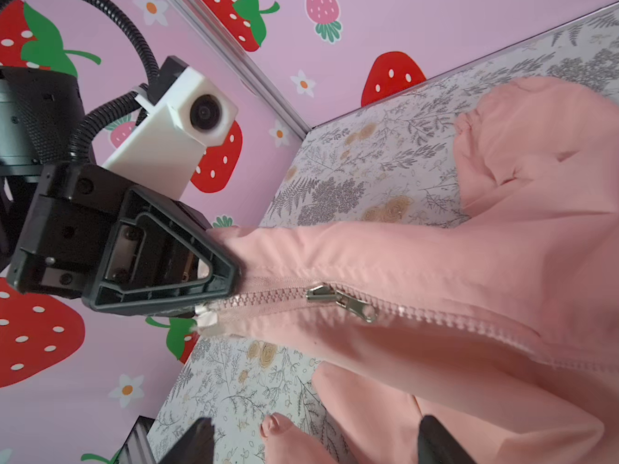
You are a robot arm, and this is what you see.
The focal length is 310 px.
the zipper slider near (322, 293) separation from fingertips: 6.1 cm.
